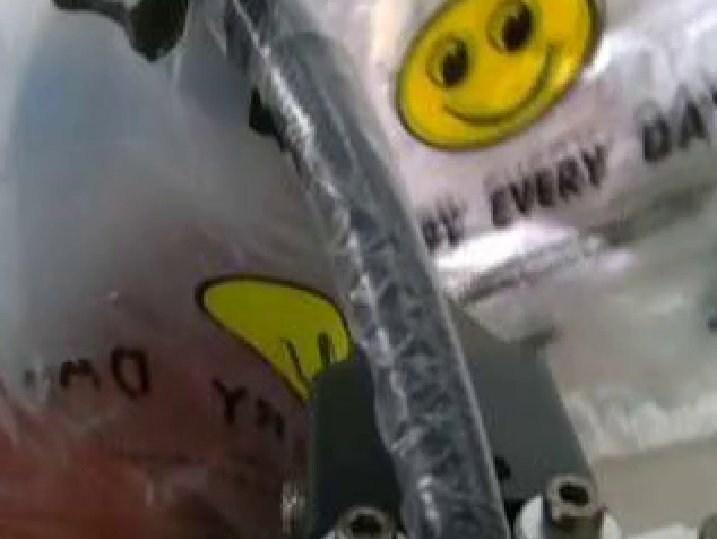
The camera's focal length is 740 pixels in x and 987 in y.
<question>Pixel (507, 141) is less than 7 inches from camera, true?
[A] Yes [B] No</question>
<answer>[B] No</answer>
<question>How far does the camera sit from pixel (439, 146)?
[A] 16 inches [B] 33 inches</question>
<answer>[A] 16 inches</answer>
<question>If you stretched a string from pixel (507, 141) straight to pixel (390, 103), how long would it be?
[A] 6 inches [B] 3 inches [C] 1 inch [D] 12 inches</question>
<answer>[B] 3 inches</answer>
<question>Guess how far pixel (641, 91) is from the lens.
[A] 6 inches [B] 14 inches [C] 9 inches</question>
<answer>[B] 14 inches</answer>
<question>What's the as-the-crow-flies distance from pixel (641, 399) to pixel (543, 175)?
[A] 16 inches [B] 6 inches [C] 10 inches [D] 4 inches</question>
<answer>[D] 4 inches</answer>
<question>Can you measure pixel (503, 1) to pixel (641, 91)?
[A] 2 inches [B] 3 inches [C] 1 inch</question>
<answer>[B] 3 inches</answer>
